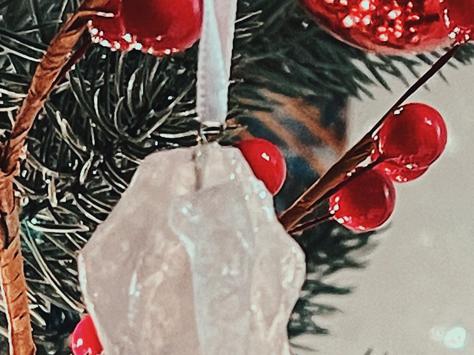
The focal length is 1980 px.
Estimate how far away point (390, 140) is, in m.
0.318
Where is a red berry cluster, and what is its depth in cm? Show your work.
Location: (390, 166)
Edge pixels: (343, 224), (434, 109)
Span in pixels = sqrt((434 - 343)**2 + (224 - 109)**2) = 147 px
True span ~ 2.4 cm
Depth = focal length * true span / span in pixels = 1980 * 2.4 / 147 = 32.3 cm
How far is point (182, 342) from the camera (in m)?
0.255
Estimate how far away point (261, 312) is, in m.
0.256
